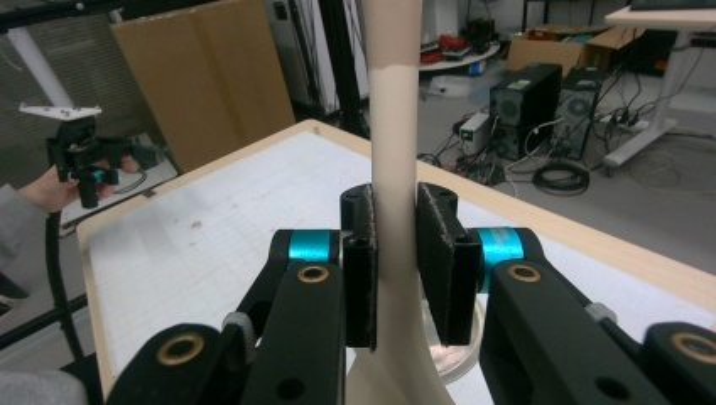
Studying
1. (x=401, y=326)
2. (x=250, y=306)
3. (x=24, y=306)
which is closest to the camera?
(x=250, y=306)

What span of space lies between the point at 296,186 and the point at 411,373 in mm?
594

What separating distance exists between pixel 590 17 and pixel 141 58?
2975mm

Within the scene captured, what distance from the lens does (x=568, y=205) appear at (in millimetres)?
1474

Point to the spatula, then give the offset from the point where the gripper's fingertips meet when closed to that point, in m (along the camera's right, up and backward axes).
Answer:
[397, 127], offset (0.002, 0.026, 0.015)

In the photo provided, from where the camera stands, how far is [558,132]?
166.7cm

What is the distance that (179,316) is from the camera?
0.476 metres

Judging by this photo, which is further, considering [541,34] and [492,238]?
[541,34]

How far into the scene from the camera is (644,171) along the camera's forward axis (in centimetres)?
155.5

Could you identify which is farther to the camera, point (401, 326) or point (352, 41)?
point (352, 41)

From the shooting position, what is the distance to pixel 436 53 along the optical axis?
288.2cm

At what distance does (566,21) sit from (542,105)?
1.609 m

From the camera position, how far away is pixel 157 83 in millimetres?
1840

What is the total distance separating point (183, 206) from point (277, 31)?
196.3 centimetres

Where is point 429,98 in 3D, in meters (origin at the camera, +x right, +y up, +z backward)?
(0.522, 0.751, -2.674)

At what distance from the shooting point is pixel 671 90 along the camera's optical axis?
59.79 inches

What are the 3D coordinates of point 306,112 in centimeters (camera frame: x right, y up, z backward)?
(-34.7, 60.4, -247.6)

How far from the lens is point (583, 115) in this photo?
1591 millimetres
